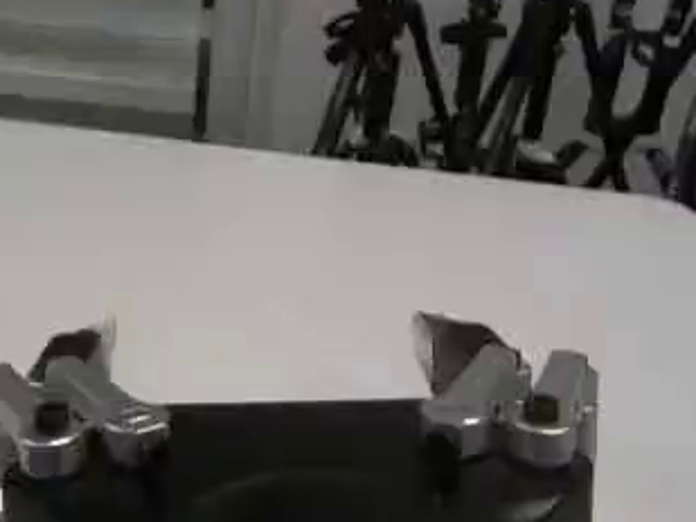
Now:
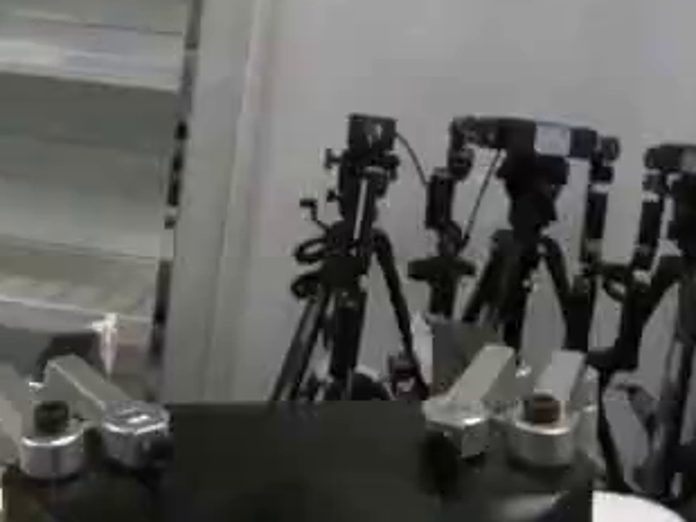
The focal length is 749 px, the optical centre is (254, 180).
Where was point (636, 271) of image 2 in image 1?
[666, 36]
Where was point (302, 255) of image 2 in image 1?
[334, 29]
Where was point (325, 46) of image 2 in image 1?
out of view
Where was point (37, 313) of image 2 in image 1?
[80, 86]
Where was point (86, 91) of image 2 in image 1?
out of view
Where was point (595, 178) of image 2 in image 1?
out of view
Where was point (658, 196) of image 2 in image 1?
out of view
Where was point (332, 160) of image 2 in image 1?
out of view
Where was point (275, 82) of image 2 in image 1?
out of view
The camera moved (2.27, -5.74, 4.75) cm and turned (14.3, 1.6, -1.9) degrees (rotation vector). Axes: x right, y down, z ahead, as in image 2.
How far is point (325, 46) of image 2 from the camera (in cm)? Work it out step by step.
Same point in image 1: out of view, so can't triangulate
Estimated depth ≈ 156.5 cm
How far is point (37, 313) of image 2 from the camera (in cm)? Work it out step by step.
Same point in image 1: (80, 86)
Lens distortion: small
Corrected for the turn = (80, 86) rotated by (-14.3, -1.6, 1.9) degrees = (58, 268)
Shift in y = 268 - 313 = -45 px
Pixels from centre = 268 - 180 = 88 px
Depth = (focal length · move down - pixels from centre · move ahead) / shift = (749 · (-5.74) - 88 · 4.75) / (-45) = (-4299.26 - 418) / (-45) = -4717.26 / (-45) = 104.8 cm
